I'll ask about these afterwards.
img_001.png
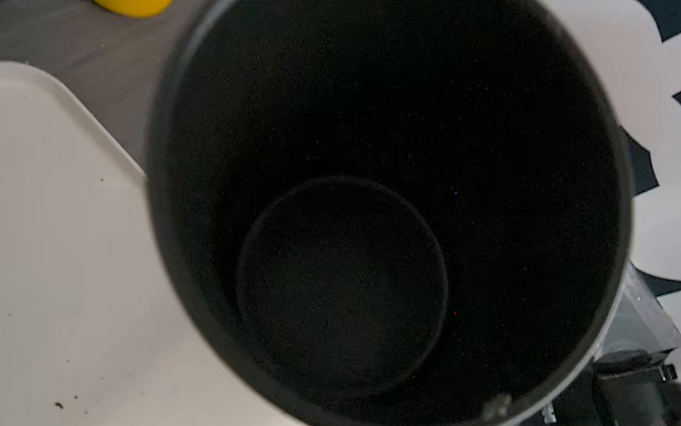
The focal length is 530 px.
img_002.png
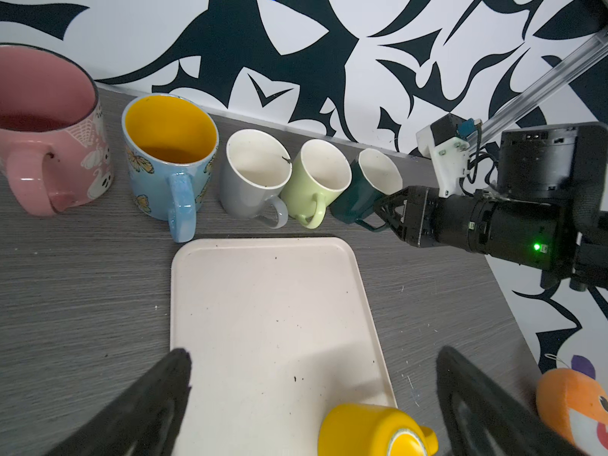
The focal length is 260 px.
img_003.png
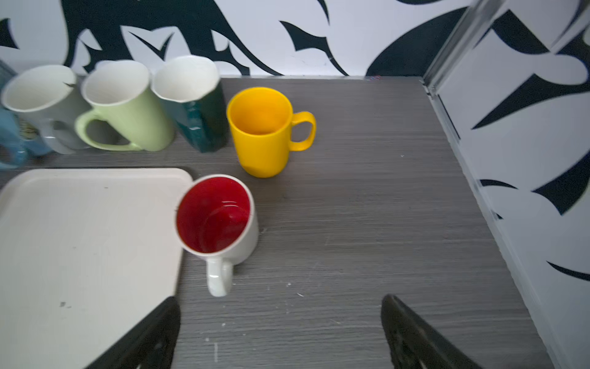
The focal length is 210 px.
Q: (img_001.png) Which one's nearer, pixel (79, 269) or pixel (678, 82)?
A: pixel (79, 269)
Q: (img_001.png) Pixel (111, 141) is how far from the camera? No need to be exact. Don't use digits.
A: thirty-nine centimetres
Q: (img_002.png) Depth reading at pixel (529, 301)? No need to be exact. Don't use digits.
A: sixty-two centimetres
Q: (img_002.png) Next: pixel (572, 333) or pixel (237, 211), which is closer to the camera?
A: pixel (237, 211)
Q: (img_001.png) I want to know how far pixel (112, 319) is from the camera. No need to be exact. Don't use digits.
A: thirty-five centimetres
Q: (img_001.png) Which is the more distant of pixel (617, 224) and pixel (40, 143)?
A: pixel (40, 143)
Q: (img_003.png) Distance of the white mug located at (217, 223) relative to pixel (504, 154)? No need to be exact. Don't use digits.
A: forty-eight centimetres
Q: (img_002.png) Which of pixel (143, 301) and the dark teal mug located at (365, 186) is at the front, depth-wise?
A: pixel (143, 301)
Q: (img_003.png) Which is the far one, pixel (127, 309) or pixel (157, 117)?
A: pixel (157, 117)
